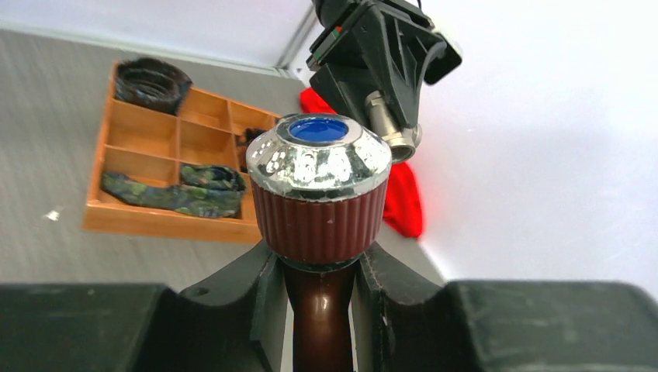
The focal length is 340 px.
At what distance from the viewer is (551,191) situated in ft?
1.913

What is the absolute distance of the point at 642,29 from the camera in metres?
0.492

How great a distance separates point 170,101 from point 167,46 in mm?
331

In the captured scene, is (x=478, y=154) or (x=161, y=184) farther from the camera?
(x=478, y=154)

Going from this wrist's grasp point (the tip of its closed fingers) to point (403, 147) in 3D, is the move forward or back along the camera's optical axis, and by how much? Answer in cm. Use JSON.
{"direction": "forward", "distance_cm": 6.4}

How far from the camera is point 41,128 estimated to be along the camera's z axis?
408mm

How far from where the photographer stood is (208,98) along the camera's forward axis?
55.7 centimetres

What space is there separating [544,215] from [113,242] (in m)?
0.666

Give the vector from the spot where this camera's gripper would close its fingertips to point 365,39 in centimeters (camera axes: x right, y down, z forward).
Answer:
(2.9, -11.5, 6.6)

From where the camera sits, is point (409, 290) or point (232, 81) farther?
point (232, 81)

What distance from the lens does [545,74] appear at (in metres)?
0.570

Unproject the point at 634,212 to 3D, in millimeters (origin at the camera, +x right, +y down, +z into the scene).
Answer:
(483, 35, 518)

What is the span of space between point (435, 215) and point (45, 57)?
0.728m

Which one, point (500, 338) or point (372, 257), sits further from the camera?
point (372, 257)

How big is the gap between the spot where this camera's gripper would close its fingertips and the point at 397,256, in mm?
540

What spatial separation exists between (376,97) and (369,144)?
14.4 centimetres

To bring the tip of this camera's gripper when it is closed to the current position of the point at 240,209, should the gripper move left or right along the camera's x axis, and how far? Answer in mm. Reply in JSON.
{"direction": "left", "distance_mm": 109}

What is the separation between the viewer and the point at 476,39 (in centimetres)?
63.1

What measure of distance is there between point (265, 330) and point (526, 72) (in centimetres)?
67.0

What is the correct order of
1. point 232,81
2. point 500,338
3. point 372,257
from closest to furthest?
1. point 500,338
2. point 372,257
3. point 232,81

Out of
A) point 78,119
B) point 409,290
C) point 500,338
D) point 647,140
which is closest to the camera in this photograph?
point 500,338

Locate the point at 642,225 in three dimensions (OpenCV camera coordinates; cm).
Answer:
(49.1, 5.4, 51.3)

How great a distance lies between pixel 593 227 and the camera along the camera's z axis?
55.1 centimetres

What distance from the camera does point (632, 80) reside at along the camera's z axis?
19.85 inches

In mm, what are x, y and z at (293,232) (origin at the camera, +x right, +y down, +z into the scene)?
(-8, 11, 87)

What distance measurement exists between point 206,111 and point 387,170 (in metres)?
0.547

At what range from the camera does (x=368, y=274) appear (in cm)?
8.8
